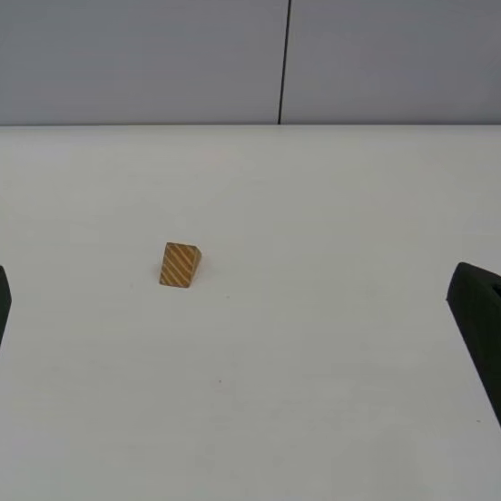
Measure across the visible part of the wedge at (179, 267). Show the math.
True size ≈ 3.6 cm
Endpoints: (176, 287), (185, 243)
Apparent size = √((185 − 176)² + (287 − 243)²) = 45 px
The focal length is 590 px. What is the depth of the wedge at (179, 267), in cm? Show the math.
Depth = focal length × true size ÷ apparent size = 590 × 3.6 ÷ 45 = 47.2 cm
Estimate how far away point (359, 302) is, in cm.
44.9
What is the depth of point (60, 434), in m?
0.353
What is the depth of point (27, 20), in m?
0.647
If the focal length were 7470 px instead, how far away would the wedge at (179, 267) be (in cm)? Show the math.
Depth = focal length × true size ÷ apparent size = 7470 × 3.6 ÷ 45 = 597.6 cm
